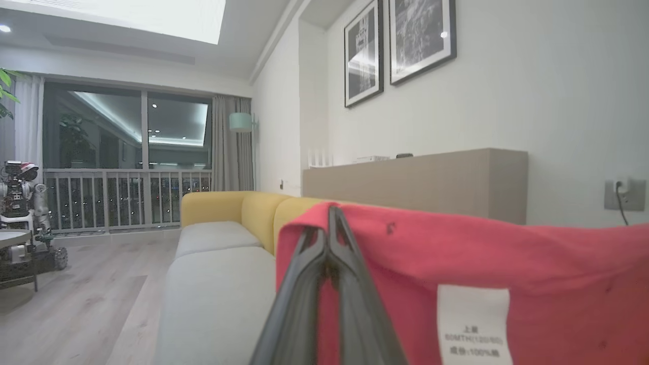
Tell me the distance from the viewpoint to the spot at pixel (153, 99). 353.5 centimeters
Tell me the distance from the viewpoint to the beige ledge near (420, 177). 101.0 centimeters
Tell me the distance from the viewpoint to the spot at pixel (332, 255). 7.8 centimeters
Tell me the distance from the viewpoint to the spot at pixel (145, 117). 346.2 centimeters
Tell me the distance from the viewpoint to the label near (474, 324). 9.6 centimeters
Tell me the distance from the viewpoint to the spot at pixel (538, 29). 83.0 centimeters
